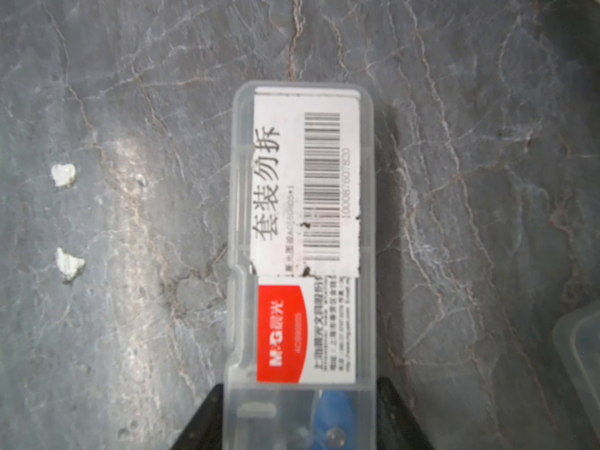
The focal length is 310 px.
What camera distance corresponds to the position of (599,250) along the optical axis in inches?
3.95

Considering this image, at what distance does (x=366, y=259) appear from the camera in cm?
9.4

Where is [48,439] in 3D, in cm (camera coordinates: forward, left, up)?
(9.8, 8.2, -6.5)

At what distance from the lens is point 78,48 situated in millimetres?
111

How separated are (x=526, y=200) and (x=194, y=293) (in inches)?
4.46

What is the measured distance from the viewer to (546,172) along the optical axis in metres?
0.10

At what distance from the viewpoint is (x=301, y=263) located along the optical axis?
0.10 metres

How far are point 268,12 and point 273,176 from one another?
2.33 inches

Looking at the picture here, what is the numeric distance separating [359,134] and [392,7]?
50mm

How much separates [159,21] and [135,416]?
0.13 meters

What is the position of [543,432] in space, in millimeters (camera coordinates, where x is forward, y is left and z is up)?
(95, -74, -60)

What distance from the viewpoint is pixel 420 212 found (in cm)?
10.3

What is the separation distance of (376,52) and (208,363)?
11.4cm

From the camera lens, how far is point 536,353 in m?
0.10

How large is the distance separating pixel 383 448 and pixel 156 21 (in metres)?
0.14

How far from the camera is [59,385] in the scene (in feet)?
0.33

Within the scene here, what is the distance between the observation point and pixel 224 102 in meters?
0.11

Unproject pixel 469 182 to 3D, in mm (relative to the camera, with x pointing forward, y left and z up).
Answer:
(103, -56, 13)
